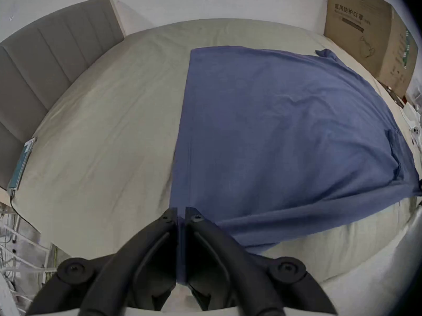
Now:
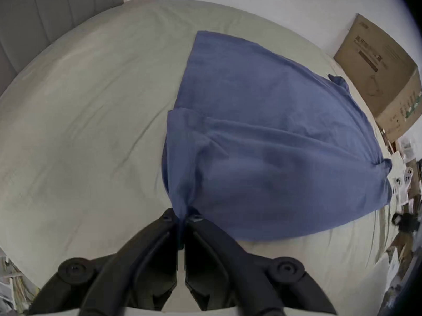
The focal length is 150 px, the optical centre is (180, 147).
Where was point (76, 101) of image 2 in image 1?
[110, 121]
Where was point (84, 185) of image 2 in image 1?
[127, 171]
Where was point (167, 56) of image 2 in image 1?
[171, 77]
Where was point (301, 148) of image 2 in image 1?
[290, 115]
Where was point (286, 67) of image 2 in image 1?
[270, 58]
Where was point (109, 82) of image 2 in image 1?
[133, 104]
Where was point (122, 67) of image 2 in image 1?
[139, 92]
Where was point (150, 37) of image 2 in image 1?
[155, 64]
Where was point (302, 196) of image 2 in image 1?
[299, 150]
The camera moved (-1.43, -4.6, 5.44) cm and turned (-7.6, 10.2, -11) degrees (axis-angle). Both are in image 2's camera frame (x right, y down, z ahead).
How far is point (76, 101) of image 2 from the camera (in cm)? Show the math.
Match in image 1: (110, 121)
Lens distortion: too large to triangulate
Depth by eye ≈ 17.0 cm
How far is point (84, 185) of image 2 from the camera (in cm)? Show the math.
Match in image 1: (127, 171)
Lens distortion: too large to triangulate
Depth by eye ≈ 12.1 cm
